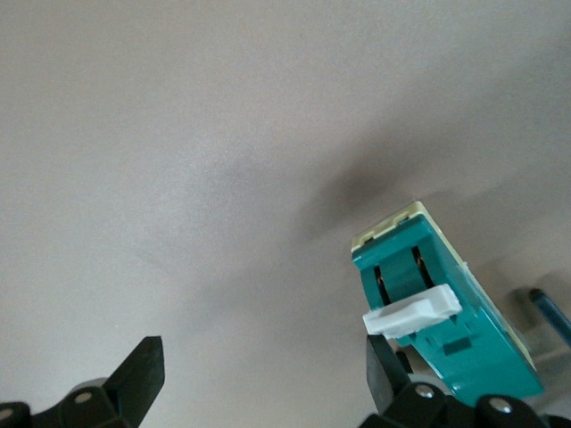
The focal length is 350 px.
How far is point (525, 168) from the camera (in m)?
0.167
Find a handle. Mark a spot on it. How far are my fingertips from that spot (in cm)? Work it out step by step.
Where the fingertips would meet: pixel (264, 341), depth ~ 16.4 cm
Handle: pixel (412, 310), depth ~ 15.2 cm
Forward = object depth - fingertip depth = 15.2 - 16.4 = -1.2 cm
Right of the fingertips ~ 6.6 cm
Down from the fingertips ~ -1.7 cm
Total distance = sqrt(forward**2 + right**2 + down**2) = sqrt((-1.2)**2 + 6.6**2 + (-1.7)**2) = 6.9 cm
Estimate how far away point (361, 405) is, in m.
0.255
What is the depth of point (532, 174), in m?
0.167
